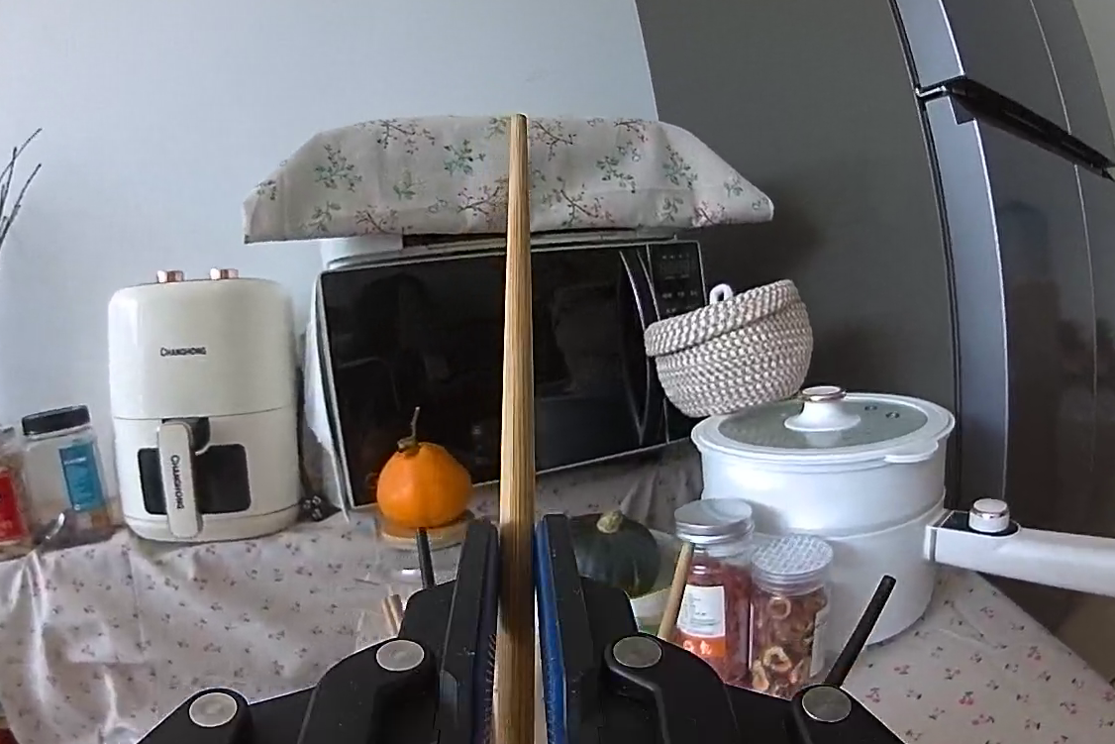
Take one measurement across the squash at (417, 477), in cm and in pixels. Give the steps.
Actual size ≈ 7.5 cm
Opposite edges: (379, 507), (450, 453)
Size in the image = √((450 − 379)² + (507 − 453)²) = 89 px
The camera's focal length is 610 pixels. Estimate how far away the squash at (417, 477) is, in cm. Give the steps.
Distance from the camera = focal length × actual size / size in the image = 610 × 7.5 / 89 = 51.4 cm
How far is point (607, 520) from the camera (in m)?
0.499
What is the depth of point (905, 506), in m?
0.376
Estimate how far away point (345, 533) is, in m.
0.632
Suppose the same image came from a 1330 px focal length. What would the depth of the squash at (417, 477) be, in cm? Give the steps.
Distance from the camera = focal length × actual size / size in the image = 1330 × 7.5 / 89 = 112.1 cm
